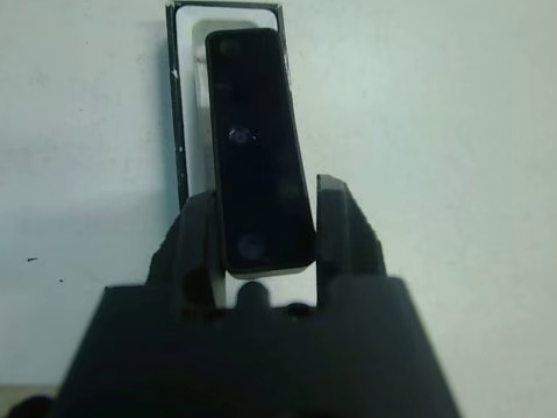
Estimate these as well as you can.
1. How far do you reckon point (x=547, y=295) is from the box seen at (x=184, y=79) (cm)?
Straight-line distance, point (x=547, y=295) to the box seen at (x=184, y=79): 20.9 cm.
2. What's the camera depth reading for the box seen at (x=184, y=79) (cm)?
The estimated depth of the box seen at (x=184, y=79) from the camera is 13.5 cm.
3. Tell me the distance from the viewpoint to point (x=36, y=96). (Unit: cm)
The distance from the camera to point (x=36, y=96) is 14.1 cm.
